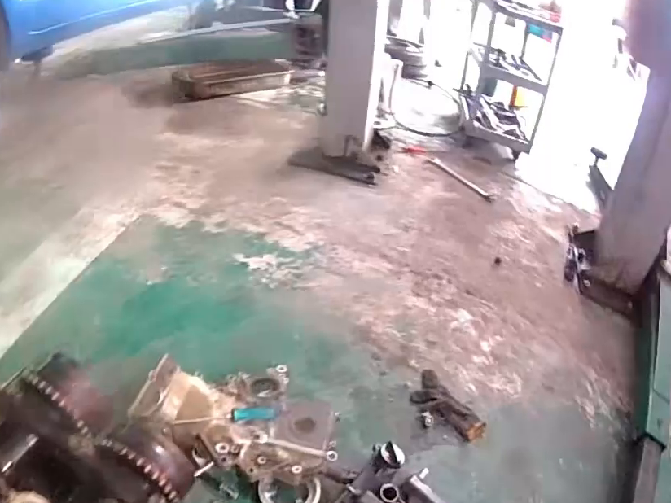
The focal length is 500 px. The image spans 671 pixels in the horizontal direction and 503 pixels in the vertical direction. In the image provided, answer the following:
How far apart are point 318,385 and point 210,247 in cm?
56.5

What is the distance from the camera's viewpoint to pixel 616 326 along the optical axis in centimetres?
153.5

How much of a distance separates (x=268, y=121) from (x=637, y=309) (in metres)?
1.650

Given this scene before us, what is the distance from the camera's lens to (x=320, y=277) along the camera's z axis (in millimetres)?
1415

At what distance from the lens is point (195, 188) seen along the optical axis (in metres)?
1.713

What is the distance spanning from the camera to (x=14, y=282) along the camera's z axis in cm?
118.2

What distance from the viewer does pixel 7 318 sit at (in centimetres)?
107.7

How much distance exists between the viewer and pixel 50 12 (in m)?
1.212

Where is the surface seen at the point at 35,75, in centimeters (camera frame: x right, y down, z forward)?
(-94.6, -65.2, 140.8)

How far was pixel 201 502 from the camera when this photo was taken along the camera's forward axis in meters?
0.823

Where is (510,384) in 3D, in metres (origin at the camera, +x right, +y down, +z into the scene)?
(0.475, 0.317, 1.234)

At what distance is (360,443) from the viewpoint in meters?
1.022

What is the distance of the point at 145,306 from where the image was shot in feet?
3.982

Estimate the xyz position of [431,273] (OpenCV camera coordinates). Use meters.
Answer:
(0.294, 0.059, 1.517)
